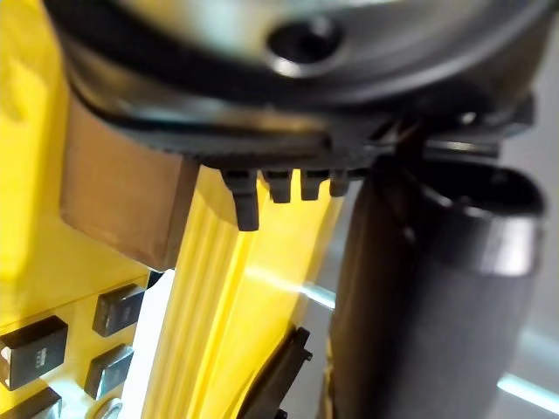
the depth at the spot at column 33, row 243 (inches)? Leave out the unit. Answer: 21.9
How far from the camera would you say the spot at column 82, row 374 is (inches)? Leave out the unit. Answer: 31.2
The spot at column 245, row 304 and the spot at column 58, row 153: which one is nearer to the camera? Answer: spot at column 245, row 304
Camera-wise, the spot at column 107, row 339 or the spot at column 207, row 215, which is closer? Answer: spot at column 207, row 215
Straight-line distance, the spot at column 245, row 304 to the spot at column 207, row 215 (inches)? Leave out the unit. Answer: 3.8
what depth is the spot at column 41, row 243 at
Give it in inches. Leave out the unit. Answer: 22.4
